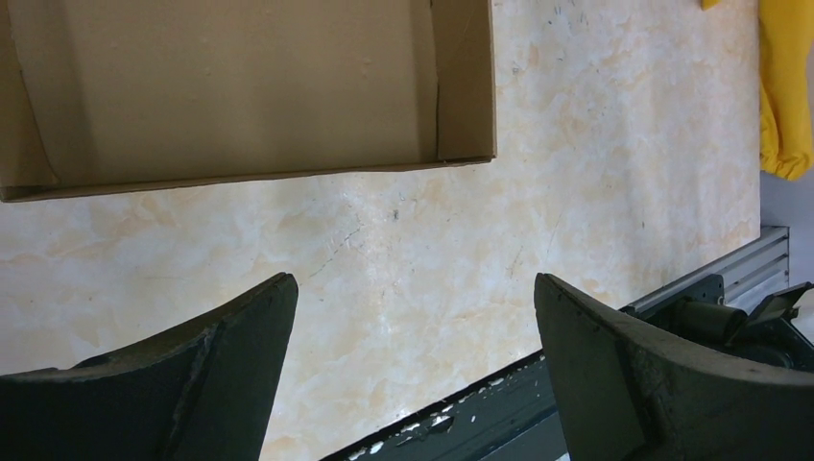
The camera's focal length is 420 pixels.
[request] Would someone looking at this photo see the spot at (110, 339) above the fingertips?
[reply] No.
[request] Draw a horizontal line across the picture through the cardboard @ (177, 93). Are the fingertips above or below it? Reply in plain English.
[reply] In the picture, the fingertips are below the cardboard @ (177, 93).
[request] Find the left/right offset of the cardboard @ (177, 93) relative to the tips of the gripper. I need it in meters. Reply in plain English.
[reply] Lining my fingers up with the cardboard @ (177, 93) takes a sideways move of 0.140 m left.
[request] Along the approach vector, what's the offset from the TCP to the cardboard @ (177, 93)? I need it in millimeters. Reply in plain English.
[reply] The fingertips would come level with the cardboard @ (177, 93) after a forward move of 136 mm.
